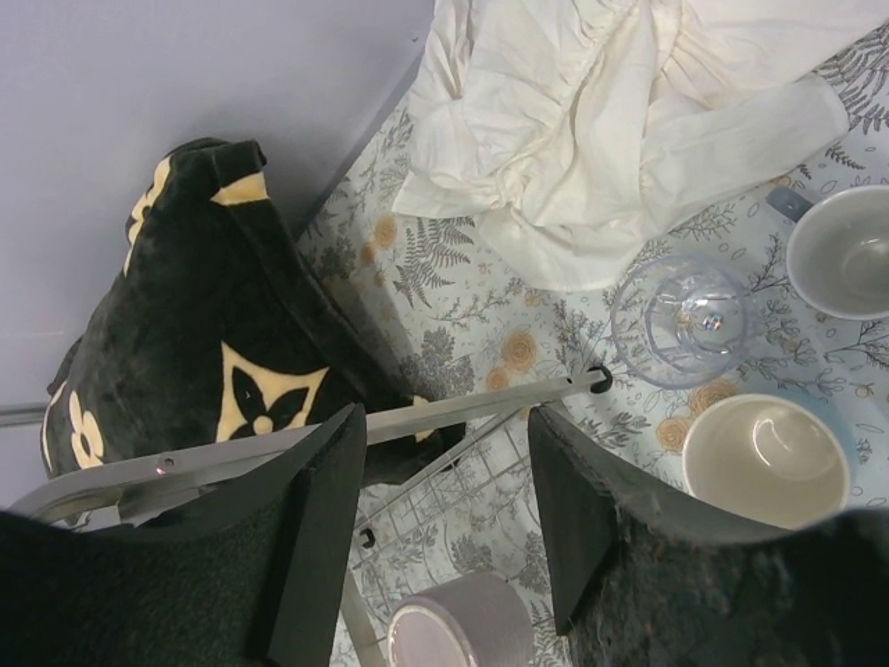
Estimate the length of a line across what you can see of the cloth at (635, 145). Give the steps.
Real size ≈ 35.4 cm
Opposite edges: (411, 145), (828, 145)
Size in the image = 828 − 411 = 417 px
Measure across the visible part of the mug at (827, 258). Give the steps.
Real size ≈ 6.2 cm
Opposite edges: (827, 198), (827, 314)
Size in the image = 314 − 198 = 116 px
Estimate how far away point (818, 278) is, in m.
0.318
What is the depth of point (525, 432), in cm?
52.2
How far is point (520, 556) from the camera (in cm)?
52.8
